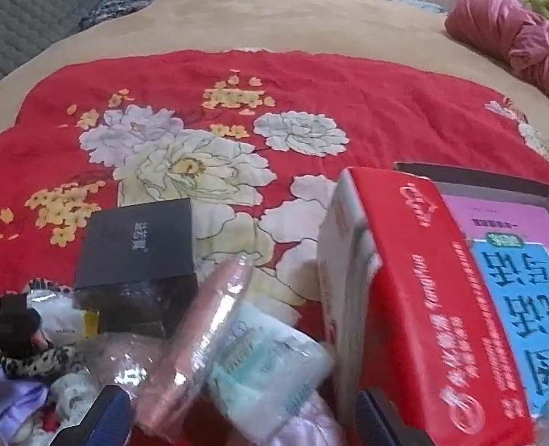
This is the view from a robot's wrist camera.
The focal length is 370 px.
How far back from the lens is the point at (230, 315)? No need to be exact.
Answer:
Close to 173 millimetres.
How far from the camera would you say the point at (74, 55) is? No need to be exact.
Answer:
Approximately 745 millimetres.
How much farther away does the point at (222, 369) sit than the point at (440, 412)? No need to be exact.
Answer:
By about 41 millimetres.
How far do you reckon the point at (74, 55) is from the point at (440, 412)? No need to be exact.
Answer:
It comes to 960 millimetres.
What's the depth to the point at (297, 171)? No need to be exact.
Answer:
370 millimetres from the camera.
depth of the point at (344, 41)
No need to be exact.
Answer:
Around 775 millimetres.
